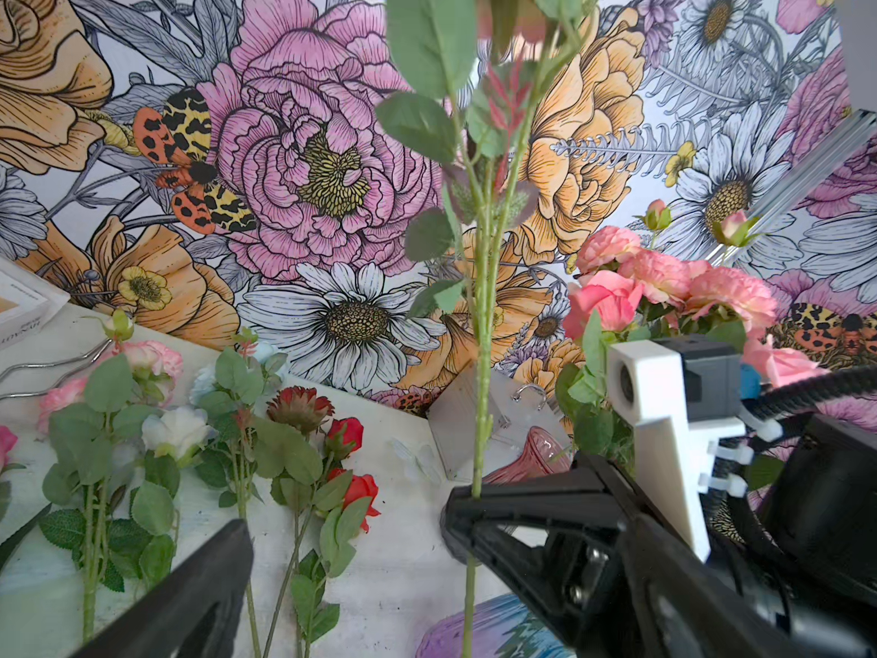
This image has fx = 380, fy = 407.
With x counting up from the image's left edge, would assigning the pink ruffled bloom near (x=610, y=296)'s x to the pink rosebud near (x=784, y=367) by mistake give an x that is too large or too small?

too small

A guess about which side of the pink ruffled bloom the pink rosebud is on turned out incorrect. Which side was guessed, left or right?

left

